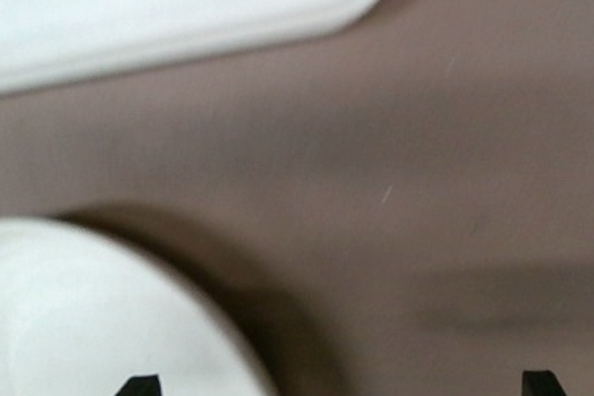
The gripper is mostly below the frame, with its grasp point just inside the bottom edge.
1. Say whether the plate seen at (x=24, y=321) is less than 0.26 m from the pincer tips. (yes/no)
yes
